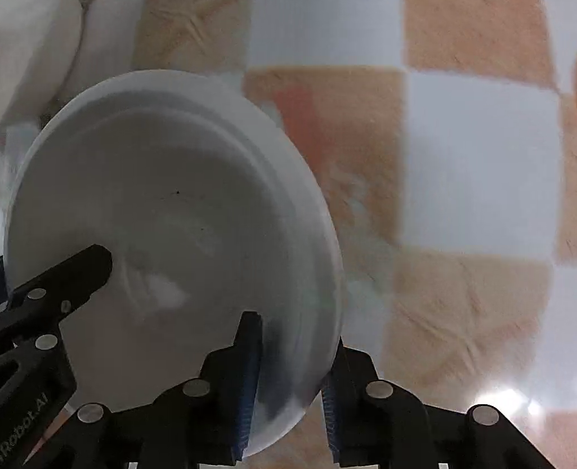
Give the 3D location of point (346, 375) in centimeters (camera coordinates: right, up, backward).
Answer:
(1.7, -4.1, -9.5)

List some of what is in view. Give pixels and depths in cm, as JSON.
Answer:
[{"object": "white bowl", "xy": [173, 209], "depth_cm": 15.0}, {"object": "checked tablecloth", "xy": [454, 119], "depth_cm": 15.0}]

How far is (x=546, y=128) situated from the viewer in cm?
13.6

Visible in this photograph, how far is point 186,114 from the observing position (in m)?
0.114

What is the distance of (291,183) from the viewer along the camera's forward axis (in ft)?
0.336

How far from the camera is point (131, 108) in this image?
0.116 m

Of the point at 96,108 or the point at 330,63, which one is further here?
the point at 330,63

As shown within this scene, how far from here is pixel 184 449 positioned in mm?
61

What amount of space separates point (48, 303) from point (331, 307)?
0.344ft

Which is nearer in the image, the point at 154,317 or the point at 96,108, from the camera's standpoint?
the point at 96,108

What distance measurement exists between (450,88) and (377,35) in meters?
0.046

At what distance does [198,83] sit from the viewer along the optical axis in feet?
0.345

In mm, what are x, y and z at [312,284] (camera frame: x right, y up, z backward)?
(7, -15, -102)

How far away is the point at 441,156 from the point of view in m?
0.153

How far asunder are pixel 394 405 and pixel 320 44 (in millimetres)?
164

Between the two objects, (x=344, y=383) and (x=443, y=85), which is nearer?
(x=344, y=383)

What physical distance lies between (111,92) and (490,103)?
169 millimetres

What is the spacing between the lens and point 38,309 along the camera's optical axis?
104mm
